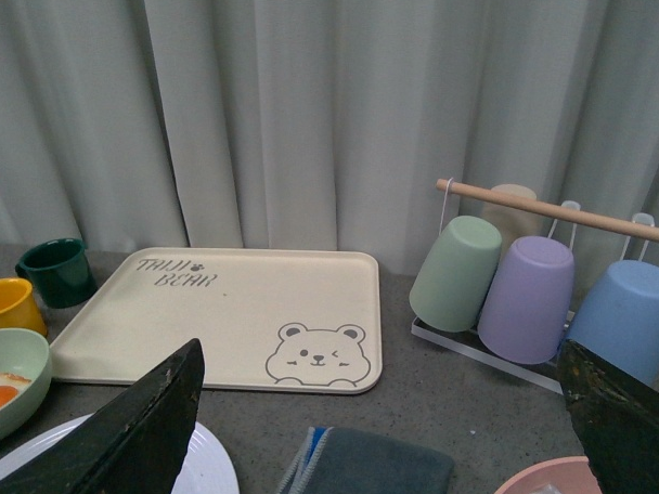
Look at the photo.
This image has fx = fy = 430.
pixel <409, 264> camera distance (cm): 62.9
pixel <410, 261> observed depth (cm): 62.5
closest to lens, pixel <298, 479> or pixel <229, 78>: pixel <298, 479>
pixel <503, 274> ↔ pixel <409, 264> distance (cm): 24.2
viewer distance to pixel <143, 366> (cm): 47.5
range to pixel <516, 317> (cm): 38.5
